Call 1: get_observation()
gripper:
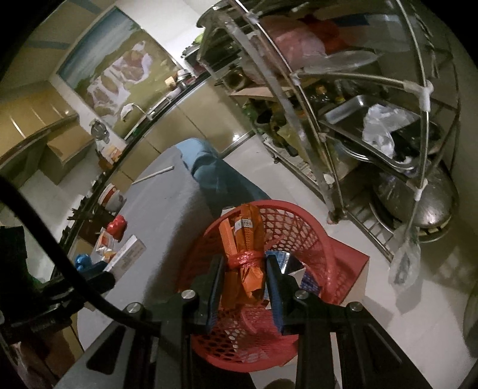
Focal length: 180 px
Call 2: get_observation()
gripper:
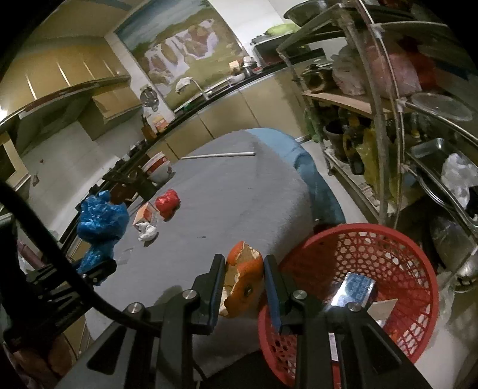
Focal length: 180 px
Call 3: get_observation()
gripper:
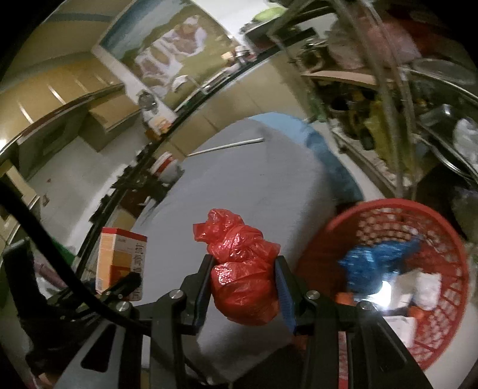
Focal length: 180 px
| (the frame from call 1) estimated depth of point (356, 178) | 64.7 centimeters. |
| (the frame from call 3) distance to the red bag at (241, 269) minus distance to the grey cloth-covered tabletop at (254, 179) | -23.8 centimeters. |
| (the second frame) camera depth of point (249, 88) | 131.0 centimeters. |
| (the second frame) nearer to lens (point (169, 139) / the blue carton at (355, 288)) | The blue carton at (355, 288). |
